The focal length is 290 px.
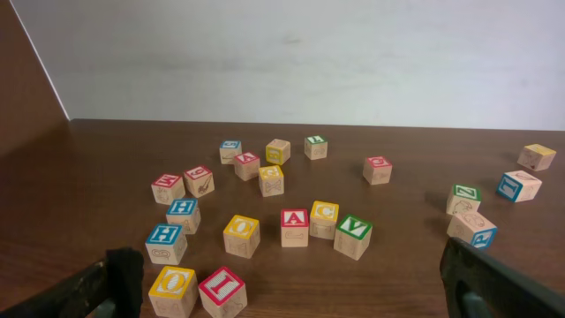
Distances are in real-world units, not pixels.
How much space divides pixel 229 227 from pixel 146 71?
450 millimetres

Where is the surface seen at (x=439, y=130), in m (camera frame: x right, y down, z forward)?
(0.324, -0.061, 0.591)

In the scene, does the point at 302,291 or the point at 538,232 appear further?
the point at 538,232

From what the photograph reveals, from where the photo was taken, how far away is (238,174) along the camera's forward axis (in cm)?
44.9

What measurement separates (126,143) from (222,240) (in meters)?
0.346

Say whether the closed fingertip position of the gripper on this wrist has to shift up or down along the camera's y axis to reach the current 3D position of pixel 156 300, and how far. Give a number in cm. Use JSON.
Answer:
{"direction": "down", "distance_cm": 8.6}

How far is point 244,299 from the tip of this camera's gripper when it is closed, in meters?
0.188

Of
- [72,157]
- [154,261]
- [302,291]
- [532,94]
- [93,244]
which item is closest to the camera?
[302,291]

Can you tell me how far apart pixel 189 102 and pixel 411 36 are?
18.24 inches

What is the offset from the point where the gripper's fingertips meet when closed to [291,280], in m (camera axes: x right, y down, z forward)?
(0.010, 0.088, 0.192)

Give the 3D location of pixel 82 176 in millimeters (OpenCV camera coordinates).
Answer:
(-323, 27, 458)

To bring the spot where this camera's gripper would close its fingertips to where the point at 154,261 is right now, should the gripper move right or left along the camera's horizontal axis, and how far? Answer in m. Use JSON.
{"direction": "left", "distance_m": 0.134}

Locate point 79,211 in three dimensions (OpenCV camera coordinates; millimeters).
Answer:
(-274, 70, 382)

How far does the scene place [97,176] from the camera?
0.457m

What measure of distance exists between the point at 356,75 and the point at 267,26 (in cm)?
19.5

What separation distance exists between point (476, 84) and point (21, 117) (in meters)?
0.900

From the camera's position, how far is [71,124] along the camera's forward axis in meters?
0.642

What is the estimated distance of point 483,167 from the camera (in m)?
0.467

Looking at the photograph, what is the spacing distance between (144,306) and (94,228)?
14.8cm

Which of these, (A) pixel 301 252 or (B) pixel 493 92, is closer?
(A) pixel 301 252

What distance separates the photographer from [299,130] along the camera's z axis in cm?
59.8

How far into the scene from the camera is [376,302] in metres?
0.266

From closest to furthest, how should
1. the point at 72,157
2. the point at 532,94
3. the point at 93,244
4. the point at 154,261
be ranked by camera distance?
the point at 154,261
the point at 93,244
the point at 72,157
the point at 532,94

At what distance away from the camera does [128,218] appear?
368 mm

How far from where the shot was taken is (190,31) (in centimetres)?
55.2

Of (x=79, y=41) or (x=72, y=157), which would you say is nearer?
(x=72, y=157)

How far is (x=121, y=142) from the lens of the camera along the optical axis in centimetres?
56.0
